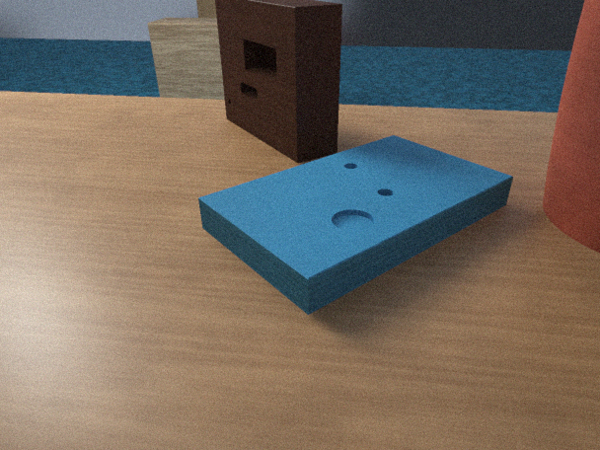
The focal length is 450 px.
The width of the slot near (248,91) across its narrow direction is 0.4 inches.
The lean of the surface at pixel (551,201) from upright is 8 deg.
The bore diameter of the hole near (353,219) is 0.9 inches.
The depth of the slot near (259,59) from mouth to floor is 0.7 inches.
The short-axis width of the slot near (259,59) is 0.9 inches.
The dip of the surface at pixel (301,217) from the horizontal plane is 0 deg.
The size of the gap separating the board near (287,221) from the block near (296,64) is 1.4 inches.
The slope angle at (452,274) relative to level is 0 deg.
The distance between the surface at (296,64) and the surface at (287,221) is 5.2 inches.
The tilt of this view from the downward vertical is 60 deg.
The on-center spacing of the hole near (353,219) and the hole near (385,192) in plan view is 1.5 inches.
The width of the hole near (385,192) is 0.4 inches.
